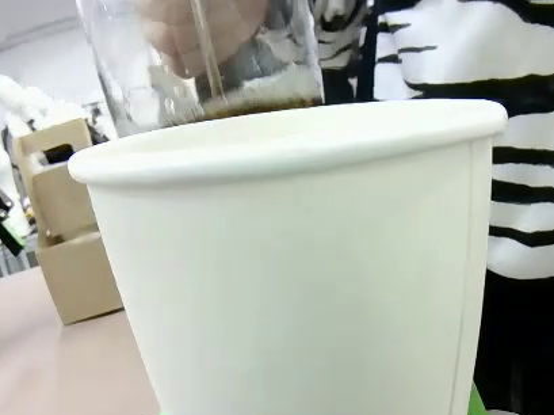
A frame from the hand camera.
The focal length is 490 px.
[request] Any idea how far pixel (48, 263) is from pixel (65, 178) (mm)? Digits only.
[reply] 121
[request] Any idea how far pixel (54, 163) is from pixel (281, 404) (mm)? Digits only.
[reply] 599
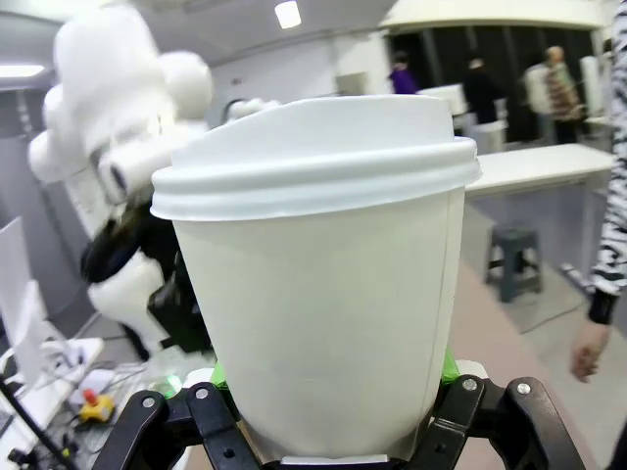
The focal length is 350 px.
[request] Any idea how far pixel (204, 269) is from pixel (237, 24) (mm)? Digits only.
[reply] 4839
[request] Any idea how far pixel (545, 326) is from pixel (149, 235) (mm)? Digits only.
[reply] 2015
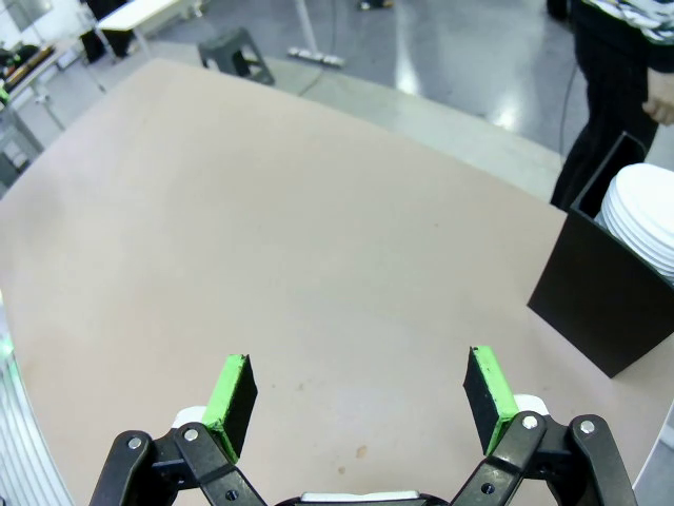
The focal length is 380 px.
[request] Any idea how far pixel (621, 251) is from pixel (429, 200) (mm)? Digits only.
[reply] 235
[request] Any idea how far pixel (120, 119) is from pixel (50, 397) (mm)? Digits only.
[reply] 569
